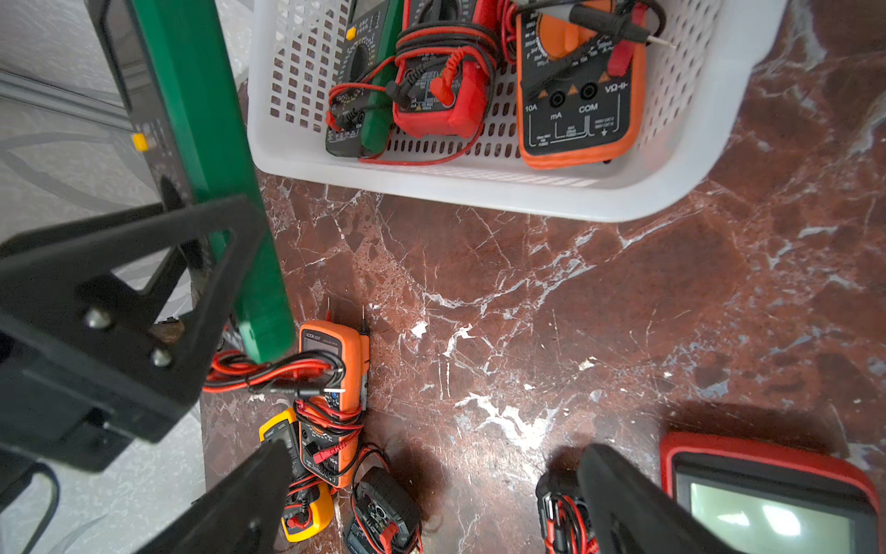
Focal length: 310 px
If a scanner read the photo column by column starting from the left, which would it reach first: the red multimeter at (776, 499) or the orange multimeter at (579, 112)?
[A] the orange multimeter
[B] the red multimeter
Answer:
A
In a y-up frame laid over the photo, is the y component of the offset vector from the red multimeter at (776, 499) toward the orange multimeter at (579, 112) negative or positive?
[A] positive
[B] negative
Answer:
A
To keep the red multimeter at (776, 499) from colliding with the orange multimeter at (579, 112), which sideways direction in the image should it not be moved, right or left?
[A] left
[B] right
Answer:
A
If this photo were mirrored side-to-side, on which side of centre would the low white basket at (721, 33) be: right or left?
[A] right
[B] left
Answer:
B
